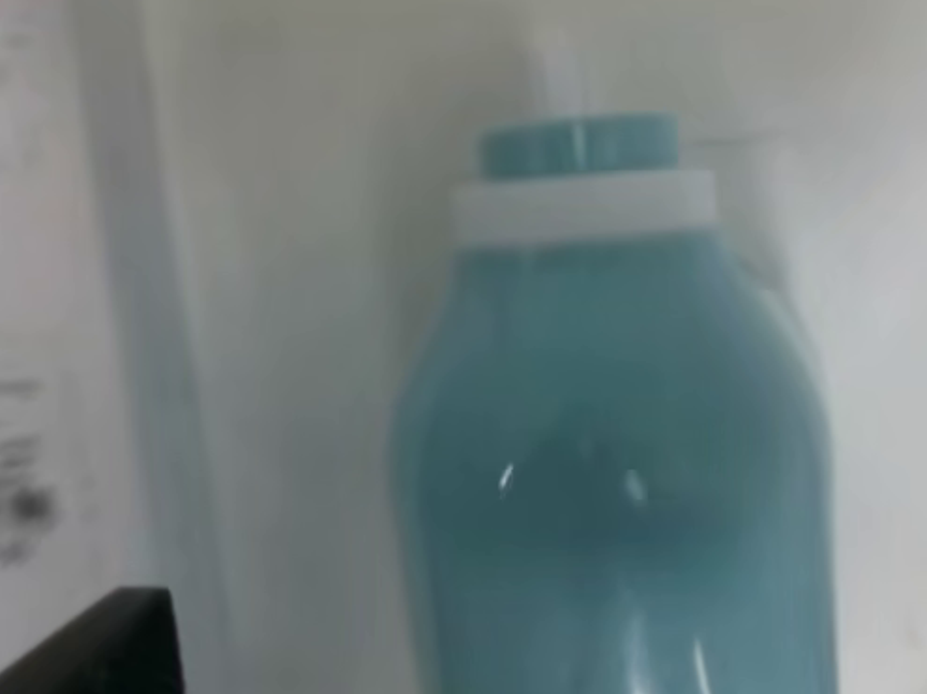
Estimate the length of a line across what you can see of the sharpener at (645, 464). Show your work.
Actual span ≈ 8.1 cm
Endpoints: (393, 474), (828, 457)
Span in the image = √((828 - 393)² + (474 - 457)²) = 435 px
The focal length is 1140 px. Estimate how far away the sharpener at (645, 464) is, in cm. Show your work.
Depth = focal length · actual span / span in the image = 1140 · 8.1 / 435 = 21.2 cm
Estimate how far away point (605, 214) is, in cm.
20.1
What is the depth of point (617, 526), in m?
0.206
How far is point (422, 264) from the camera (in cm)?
20.9
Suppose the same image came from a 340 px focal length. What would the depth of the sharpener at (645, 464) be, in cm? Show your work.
Depth = focal length · actual span / span in the image = 340 · 8.1 / 435 = 6.3 cm
